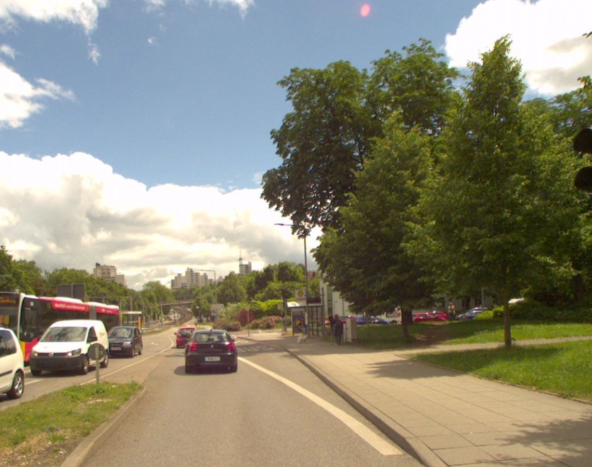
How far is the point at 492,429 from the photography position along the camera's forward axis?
624cm

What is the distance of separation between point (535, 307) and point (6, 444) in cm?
3892

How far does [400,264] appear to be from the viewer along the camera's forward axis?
23.8m

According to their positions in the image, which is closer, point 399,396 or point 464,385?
point 399,396

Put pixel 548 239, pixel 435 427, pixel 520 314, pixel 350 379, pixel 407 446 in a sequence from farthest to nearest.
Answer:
1. pixel 520 314
2. pixel 548 239
3. pixel 350 379
4. pixel 435 427
5. pixel 407 446

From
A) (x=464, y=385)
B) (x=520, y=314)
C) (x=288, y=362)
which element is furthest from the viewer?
(x=520, y=314)

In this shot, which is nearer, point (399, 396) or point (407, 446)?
point (407, 446)

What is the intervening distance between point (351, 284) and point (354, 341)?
371cm

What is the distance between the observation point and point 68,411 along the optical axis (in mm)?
7295

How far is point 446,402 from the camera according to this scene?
8273 millimetres

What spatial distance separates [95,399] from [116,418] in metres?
2.38

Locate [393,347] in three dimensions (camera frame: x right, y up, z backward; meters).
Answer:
(3.96, -4.77, -21.11)

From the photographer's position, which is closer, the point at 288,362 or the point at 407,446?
the point at 407,446

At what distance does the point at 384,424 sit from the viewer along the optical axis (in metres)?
6.92

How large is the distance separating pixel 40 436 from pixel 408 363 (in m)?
11.5

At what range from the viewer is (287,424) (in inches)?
289

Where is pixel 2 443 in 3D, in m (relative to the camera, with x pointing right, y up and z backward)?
(-3.47, -2.42, -5.28)

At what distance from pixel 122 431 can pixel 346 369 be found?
8304mm

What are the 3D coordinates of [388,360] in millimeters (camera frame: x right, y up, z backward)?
(2872, -4024, -15986)

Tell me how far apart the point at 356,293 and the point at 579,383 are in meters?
15.0

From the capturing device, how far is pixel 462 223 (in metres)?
15.3

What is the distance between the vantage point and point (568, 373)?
9.77 meters

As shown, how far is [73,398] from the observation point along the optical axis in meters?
8.95
